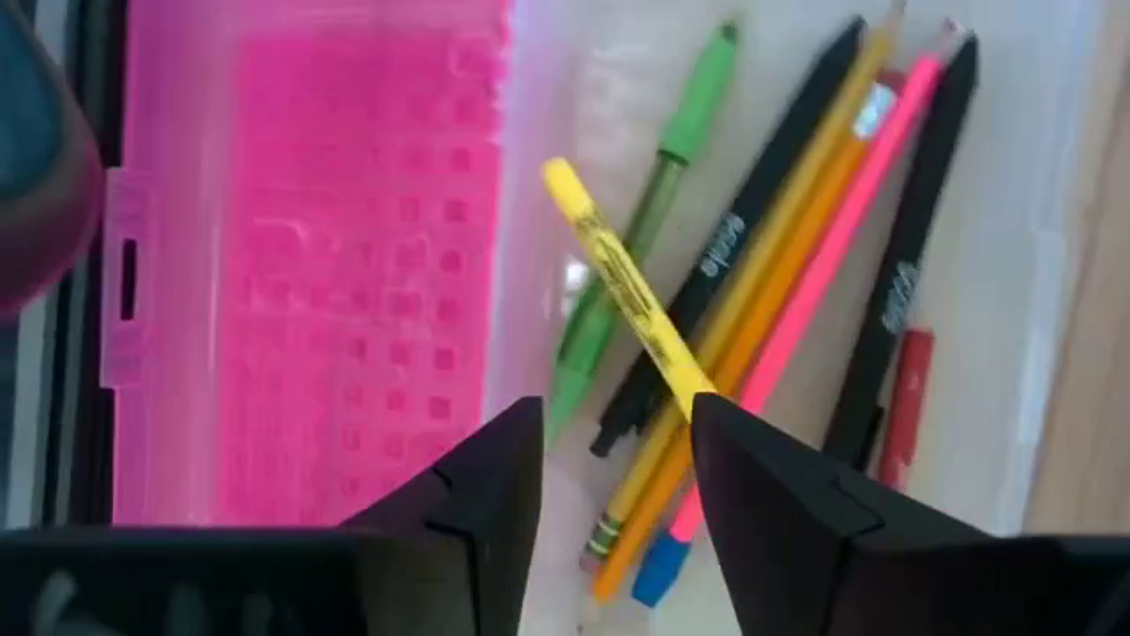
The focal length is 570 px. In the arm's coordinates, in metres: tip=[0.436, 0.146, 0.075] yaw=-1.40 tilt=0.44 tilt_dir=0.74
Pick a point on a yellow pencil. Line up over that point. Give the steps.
Yellow pencil: pixel (618, 274)
Where the gripper would land: (655, 390)
Offset right in the picture ≈ -0.010 m
Offset up in the picture ≈ 0.034 m
Picture right, in the arm's axes = (cos(yaw), sin(yaw)) = (cos(-1.40), sin(-1.40)) = (0.170, -0.985)
Picture up, in the arm's axes = (-sin(yaw), cos(yaw)) = (0.985, 0.170)
Move = offset right · picture right + offset up · picture up = -0.010 · (0.170, -0.985) + 0.034 · (0.985, 0.170) = (0.032, 0.016) m
Goal = tip + move = (0.436, 0.146) + (0.032, 0.016) = (0.468, 0.162) m
Distance to move = √(0.032² + 0.016²) = 0.036 m
Lined up before the move (within 0.02 m)? 0.036 ≥ 0.02, so no
